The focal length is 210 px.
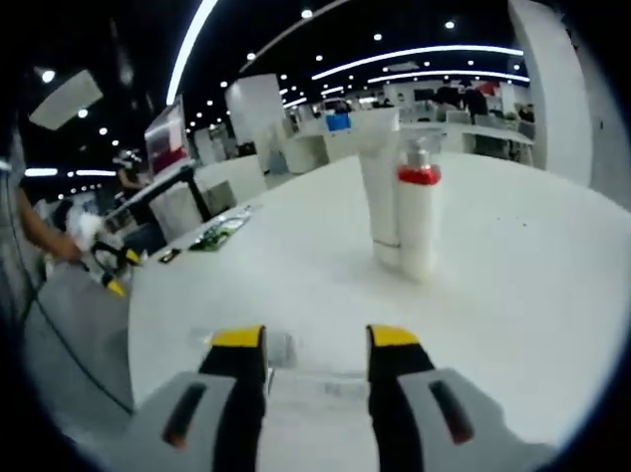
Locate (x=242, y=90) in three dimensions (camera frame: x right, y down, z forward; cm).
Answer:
(-159.1, -318.0, 353.5)

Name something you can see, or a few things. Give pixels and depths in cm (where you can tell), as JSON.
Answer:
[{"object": "clear bottle", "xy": [282, 349]}, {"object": "white tube", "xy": [379, 186], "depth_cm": 20.6}, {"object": "table", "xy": [495, 296]}, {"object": "pump bottle", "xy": [417, 220], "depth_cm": 17.9}]

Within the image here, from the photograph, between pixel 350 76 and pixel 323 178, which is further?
pixel 350 76

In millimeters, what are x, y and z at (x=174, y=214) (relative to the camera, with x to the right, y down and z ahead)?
(-1212, -183, 1502)

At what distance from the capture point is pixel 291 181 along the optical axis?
0.709 metres

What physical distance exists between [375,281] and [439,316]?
0.088 m

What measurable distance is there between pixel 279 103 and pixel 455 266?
5069 millimetres

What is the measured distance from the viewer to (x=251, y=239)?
1.317 feet

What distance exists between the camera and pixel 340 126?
9.047ft

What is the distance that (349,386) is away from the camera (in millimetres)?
115

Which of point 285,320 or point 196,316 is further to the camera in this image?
point 196,316

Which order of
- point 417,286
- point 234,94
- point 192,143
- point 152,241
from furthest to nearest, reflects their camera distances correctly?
point 192,143 → point 234,94 → point 152,241 → point 417,286

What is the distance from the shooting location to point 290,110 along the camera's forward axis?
4834 millimetres

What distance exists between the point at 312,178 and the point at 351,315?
0.558m

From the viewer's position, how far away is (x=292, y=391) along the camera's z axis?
0.387ft

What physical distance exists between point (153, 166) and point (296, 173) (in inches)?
128.52

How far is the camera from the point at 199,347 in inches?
7.66

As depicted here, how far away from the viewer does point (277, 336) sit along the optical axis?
0.651 ft
